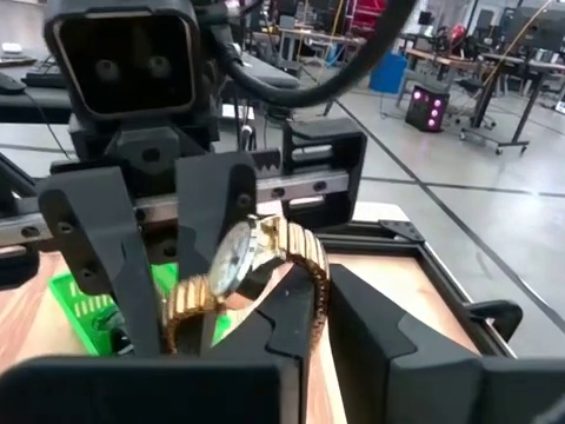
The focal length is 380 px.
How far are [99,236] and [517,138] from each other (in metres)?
5.555

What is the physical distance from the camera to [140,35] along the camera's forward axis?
132 millimetres

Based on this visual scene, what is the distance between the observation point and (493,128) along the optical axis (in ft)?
16.640

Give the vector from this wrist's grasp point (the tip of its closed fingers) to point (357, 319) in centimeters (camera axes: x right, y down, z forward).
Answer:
(0.4, 0.2, -3.5)

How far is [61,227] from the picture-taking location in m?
0.136

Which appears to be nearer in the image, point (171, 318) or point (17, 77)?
point (171, 318)

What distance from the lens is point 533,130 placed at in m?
5.402

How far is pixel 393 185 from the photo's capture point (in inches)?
128.16

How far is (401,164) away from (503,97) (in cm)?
364.0

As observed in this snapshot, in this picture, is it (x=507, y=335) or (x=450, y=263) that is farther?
(x=450, y=263)

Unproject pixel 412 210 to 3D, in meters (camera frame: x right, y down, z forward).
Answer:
(0.977, -0.013, 2.876)

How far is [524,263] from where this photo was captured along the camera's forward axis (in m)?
2.411

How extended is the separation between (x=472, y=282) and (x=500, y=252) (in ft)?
1.632

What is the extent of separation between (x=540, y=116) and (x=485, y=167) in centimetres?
288.4

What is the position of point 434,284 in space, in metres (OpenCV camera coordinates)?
(0.220, 0.104, 0.551)

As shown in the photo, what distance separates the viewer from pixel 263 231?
0.324 feet

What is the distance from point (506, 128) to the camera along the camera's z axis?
5.191 meters

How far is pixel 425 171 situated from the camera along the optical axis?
3579mm

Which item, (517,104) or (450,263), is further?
(517,104)

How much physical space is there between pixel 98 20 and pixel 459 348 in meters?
0.138

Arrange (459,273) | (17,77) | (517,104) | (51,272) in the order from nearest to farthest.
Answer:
(51,272)
(17,77)
(459,273)
(517,104)

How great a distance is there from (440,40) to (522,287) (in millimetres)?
3675

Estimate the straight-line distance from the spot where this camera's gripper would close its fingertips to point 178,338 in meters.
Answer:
0.044

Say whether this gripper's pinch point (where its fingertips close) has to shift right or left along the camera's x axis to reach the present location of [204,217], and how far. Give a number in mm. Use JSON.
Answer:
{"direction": "left", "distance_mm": 38}

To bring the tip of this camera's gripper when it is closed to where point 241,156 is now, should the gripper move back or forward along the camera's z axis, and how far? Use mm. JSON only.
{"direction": "forward", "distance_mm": 33}

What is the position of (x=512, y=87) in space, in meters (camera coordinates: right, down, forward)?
(3.572, -1.928, 5.901)

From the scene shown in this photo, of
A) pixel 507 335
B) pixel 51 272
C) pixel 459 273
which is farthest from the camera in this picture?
pixel 459 273
